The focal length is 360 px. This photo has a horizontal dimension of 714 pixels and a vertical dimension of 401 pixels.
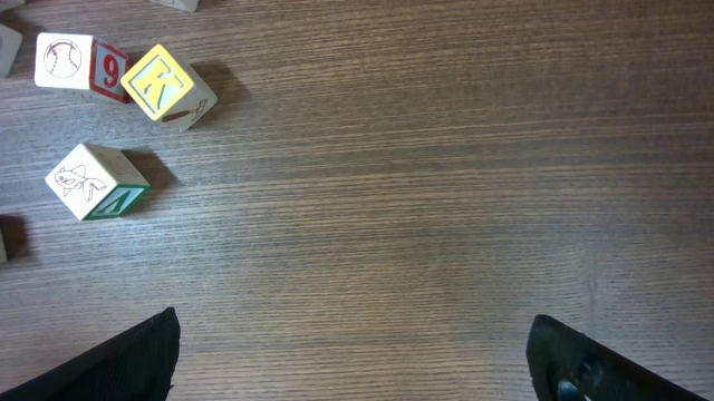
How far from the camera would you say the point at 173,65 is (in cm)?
18.7

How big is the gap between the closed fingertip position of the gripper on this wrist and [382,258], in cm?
11.8

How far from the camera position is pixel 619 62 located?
0.673ft

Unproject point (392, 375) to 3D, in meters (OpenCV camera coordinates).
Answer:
(0.023, 0.104, 0.211)

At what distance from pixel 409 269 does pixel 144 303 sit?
162 millimetres

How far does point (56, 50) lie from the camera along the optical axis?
190 mm

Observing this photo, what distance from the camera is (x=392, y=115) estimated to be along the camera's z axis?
212 millimetres

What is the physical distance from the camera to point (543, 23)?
207mm

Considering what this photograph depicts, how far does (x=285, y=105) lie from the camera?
0.215m

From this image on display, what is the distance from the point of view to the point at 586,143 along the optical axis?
8.11 inches

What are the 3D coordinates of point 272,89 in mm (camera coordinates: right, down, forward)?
(-48, -66, 215)

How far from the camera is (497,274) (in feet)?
0.683

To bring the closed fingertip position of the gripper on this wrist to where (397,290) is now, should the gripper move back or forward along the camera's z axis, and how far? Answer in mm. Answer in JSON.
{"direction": "forward", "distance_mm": 116}

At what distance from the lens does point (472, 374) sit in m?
0.209

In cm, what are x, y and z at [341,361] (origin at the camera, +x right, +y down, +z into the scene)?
(-0.7, 9.6, 21.3)

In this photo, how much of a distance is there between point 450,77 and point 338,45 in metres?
0.068

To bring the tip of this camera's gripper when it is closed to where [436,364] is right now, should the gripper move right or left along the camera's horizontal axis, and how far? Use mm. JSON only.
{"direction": "right", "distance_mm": 49}

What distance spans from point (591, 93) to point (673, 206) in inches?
3.12

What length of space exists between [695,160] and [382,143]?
0.177 m

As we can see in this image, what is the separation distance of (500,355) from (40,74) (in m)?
0.298

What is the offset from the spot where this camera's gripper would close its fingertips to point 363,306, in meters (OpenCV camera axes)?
(0.006, 0.028, 0.117)

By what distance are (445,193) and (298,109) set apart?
0.099 meters
